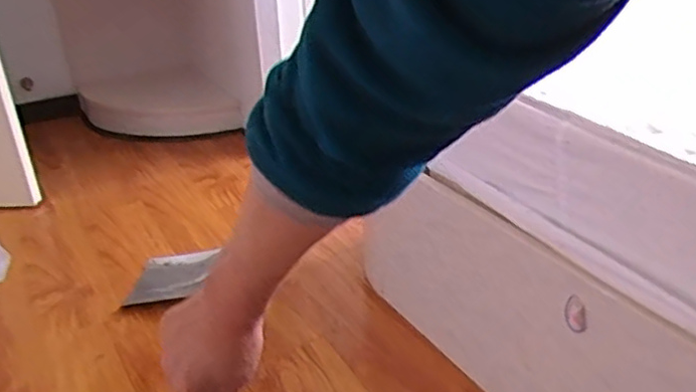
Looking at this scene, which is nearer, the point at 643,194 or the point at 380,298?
the point at 643,194

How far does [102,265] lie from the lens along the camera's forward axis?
1.318m

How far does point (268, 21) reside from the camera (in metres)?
1.872

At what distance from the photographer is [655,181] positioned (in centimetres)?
68.2

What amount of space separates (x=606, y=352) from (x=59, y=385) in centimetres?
82.5

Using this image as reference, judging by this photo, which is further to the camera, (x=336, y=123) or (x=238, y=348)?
(x=238, y=348)

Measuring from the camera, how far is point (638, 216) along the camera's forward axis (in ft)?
2.314

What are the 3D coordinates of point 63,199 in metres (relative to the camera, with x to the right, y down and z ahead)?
(-0.673, 0.008, 1.504)

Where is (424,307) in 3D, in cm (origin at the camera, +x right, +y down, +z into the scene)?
(12.9, 18.6, 107.6)

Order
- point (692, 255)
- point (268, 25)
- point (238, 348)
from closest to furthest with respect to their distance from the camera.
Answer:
1. point (238, 348)
2. point (692, 255)
3. point (268, 25)

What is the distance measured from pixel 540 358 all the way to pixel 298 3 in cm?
141.1

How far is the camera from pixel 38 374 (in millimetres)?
1044

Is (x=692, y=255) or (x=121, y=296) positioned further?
(x=121, y=296)

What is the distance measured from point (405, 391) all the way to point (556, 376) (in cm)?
26.8

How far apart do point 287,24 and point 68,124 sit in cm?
74.8

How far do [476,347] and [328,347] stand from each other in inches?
10.51

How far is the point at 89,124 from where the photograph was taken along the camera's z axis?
5.876 ft

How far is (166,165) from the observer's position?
1661 mm

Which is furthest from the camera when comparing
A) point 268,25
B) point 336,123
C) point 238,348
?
point 268,25

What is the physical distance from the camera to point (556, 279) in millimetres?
808

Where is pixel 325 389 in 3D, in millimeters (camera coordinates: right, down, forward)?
(-36, 310, 1022)

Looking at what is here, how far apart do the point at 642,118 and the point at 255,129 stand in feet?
1.697

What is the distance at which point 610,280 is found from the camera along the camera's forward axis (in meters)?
0.741
